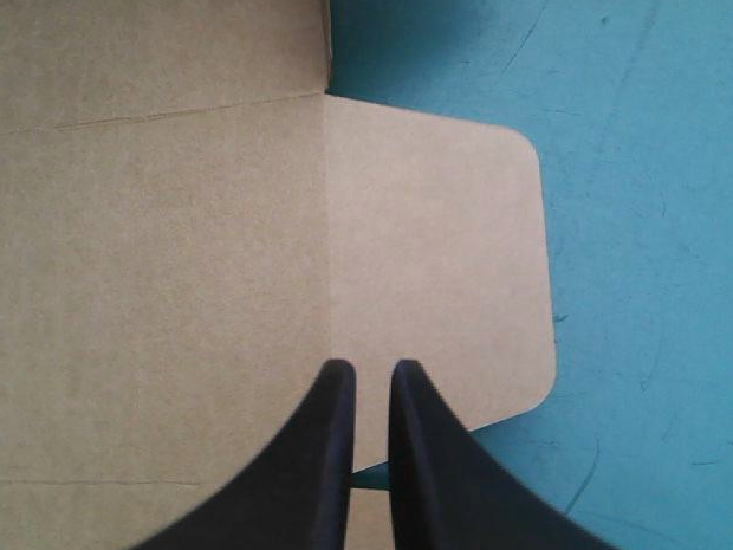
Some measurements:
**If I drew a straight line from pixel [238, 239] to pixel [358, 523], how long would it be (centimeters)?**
The Euclidean distance from pixel [238, 239] to pixel [358, 523] measures 14.6 cm.

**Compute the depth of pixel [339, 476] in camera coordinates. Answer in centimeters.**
From the lens, pixel [339, 476] is about 8.6 cm away.

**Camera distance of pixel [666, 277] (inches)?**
Relative to the camera, pixel [666, 277] sits at a depth of 10.9 in.

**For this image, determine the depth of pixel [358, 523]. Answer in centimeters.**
Pixel [358, 523] appears at a camera distance of 26.7 cm.

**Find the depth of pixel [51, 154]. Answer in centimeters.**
The camera sees pixel [51, 154] at a depth of 32.4 cm.

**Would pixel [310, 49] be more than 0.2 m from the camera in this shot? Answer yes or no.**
Yes

